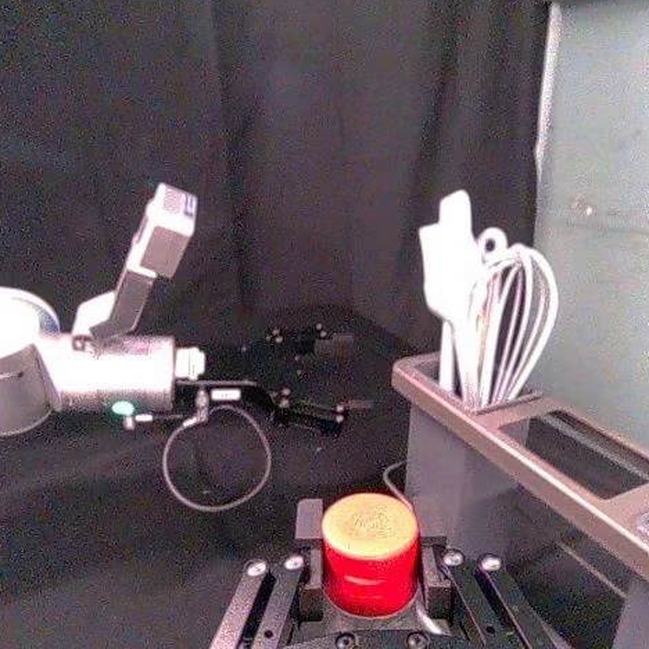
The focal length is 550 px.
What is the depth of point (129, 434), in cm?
53.8
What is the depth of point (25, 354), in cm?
36.2
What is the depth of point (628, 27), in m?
0.72
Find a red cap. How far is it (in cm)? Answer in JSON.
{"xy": [370, 552], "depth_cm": 11.7}
